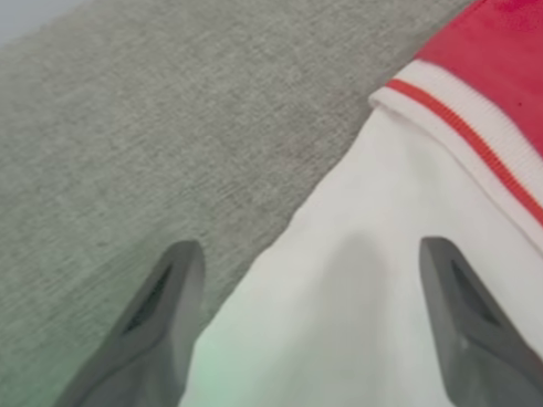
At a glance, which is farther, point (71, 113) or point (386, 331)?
point (71, 113)

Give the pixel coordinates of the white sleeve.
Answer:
(324,403)

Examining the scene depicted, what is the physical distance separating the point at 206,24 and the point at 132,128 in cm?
4.0

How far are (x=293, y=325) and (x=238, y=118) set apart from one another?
5.7cm

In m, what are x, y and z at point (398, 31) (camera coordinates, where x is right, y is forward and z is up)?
(0.037, 0.156, 0.050)

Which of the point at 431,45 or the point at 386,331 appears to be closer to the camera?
the point at 386,331

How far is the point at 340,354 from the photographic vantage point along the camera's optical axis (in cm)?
11.6

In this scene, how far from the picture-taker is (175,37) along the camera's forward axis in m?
0.16

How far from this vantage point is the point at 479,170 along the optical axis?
0.13 metres

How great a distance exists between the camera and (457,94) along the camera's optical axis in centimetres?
13.9

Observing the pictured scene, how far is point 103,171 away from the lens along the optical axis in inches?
5.46

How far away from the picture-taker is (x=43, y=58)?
160mm

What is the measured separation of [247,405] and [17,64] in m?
0.12

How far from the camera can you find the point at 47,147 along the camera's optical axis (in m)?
0.14

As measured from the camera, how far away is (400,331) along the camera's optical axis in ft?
0.38

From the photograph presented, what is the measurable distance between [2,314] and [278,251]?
0.202ft

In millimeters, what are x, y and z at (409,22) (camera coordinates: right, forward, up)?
(41, 157, 54)
